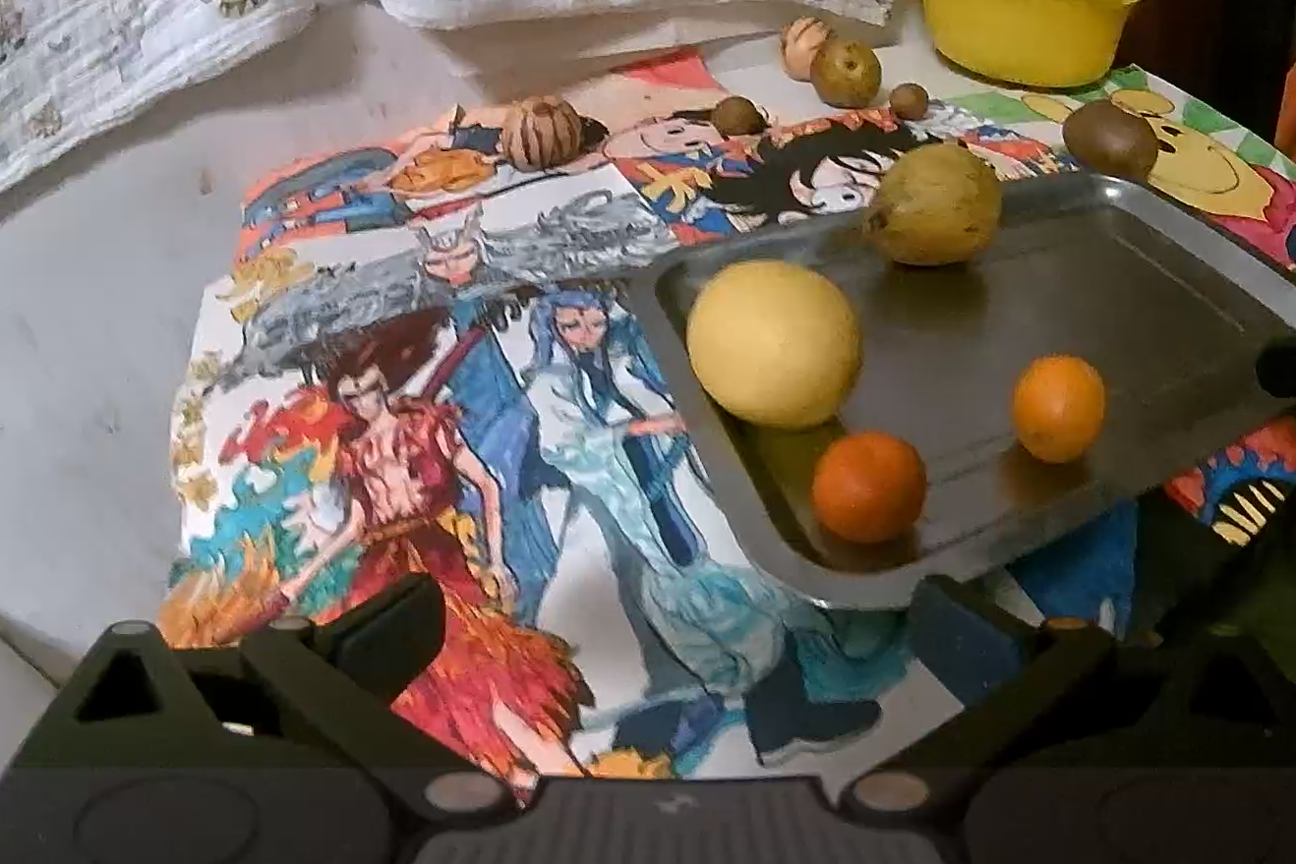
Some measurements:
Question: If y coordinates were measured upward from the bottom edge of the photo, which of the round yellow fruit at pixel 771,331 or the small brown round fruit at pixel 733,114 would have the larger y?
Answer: the small brown round fruit

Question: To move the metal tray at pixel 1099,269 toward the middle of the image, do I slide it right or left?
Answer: left

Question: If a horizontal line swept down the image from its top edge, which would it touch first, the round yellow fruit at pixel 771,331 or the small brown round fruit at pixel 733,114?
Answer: the small brown round fruit

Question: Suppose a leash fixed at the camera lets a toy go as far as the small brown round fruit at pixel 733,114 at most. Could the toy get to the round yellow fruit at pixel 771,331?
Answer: yes

